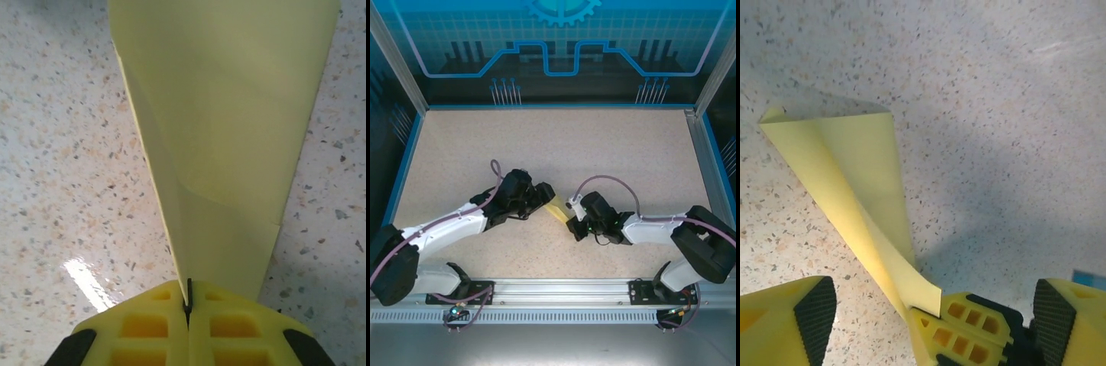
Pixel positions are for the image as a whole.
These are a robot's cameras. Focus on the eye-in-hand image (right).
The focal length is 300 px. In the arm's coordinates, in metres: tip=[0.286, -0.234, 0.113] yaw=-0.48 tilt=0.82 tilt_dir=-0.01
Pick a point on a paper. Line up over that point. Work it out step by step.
Paper: at (850, 175)
Where the gripper would land: (809, 225)
Offset right in the picture: about 0.027 m
Offset up in the picture: about 0.026 m
Picture right, in the arm's axes = (cos(yaw), sin(yaw)) = (cos(-0.48), sin(-0.48)) = (0.887, -0.462)
Picture up, in the arm's axes = (-sin(yaw), cos(yaw)) = (0.462, 0.887)
Move = offset right * picture right + offset up * picture up = 0.027 * (0.887, -0.462) + 0.026 * (0.462, 0.887) = (0.036, 0.011) m
New position = tip + move = (0.286, -0.234) + (0.036, 0.011) = (0.322, -0.223) m
Distance to move = sqrt(0.036^2 + 0.011^2) = 0.038 m
Lined up before the move (within 0.02 m)? 0.038 >= 0.02, so no
